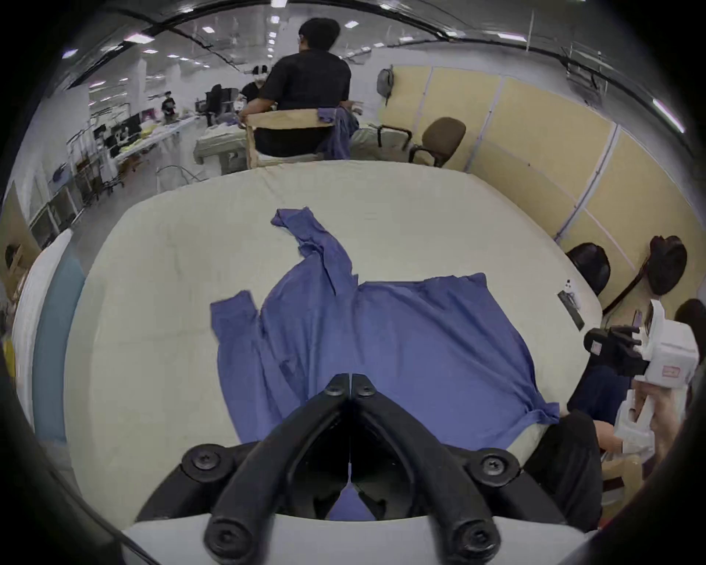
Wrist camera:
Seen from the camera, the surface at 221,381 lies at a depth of 25.8 cm.
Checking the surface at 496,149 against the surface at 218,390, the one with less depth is the surface at 218,390.
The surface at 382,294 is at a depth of 39.3 cm.
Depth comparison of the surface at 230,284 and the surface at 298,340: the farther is the surface at 230,284.
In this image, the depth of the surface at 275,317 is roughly 32.5 cm.
